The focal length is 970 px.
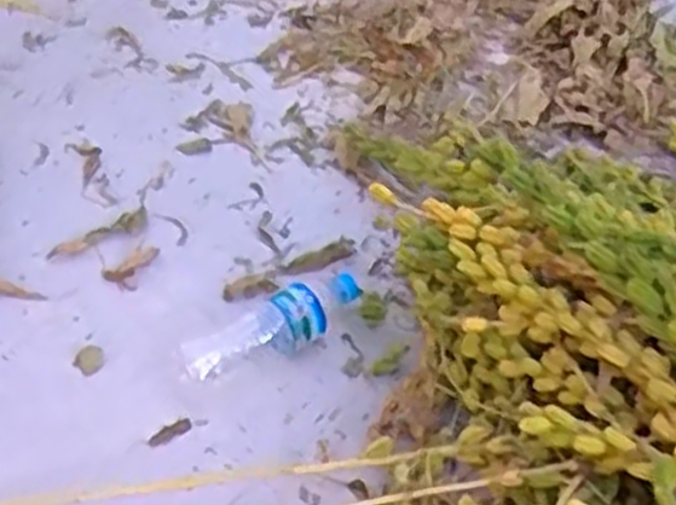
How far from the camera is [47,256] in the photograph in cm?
105.7

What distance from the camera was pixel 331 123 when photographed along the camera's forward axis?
1268mm

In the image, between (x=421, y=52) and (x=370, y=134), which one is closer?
(x=370, y=134)

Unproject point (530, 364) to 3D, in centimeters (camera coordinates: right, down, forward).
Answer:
(16.6, 9.7, 84.3)

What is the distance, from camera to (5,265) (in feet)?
3.416

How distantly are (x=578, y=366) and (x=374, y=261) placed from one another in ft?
1.092

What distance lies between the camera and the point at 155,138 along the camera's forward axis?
122.8 cm

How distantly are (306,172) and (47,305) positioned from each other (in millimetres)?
362

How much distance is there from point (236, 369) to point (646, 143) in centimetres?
69.5

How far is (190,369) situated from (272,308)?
0.338 feet

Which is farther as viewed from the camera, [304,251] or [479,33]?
[479,33]

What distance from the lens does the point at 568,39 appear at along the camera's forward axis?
1.430 metres

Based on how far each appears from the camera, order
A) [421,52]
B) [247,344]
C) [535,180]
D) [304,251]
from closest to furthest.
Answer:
1. [535,180]
2. [247,344]
3. [304,251]
4. [421,52]

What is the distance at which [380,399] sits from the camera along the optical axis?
0.968 metres

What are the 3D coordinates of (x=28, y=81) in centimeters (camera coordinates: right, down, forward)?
(-41.8, -23.1, 129.2)

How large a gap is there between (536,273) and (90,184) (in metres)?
0.564

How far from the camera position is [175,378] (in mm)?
956

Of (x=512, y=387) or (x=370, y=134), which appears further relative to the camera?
(x=370, y=134)

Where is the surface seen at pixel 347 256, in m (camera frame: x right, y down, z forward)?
(0.011, 0.005, 1.098)

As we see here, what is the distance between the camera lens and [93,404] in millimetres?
931

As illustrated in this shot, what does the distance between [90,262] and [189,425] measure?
24.2 centimetres

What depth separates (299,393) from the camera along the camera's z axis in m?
0.978

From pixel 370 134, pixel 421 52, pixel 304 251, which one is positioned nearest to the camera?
pixel 304 251
